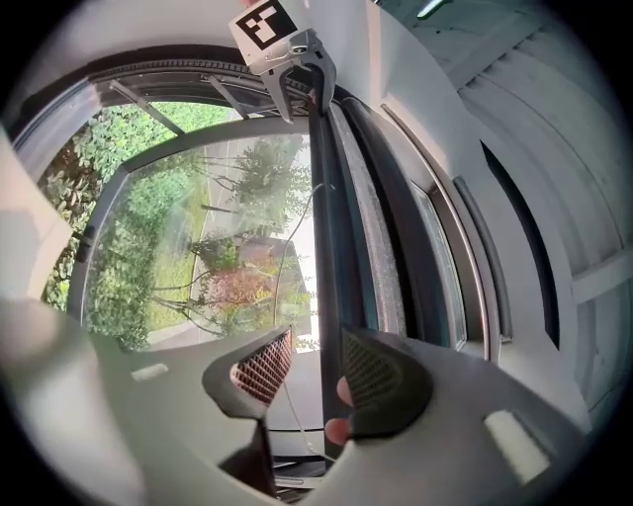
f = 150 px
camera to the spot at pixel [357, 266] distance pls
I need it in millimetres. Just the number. 123
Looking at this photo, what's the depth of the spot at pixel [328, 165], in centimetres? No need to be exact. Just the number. 15
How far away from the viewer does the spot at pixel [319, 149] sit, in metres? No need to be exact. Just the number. 0.17
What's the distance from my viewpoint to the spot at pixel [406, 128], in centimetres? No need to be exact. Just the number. 26
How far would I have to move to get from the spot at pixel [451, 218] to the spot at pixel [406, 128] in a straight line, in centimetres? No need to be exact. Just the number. 58
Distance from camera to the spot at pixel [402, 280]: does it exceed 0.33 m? No
